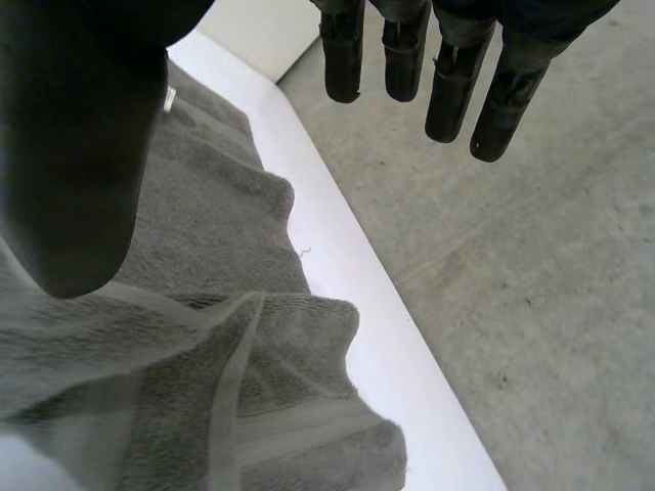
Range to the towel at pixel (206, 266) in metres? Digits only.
0.361
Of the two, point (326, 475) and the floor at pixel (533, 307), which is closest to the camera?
point (326, 475)
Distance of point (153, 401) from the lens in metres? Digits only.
0.240
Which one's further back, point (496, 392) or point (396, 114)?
point (396, 114)
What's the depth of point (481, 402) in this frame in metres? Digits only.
0.597
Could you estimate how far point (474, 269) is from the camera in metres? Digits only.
0.633
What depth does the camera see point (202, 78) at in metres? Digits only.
0.634
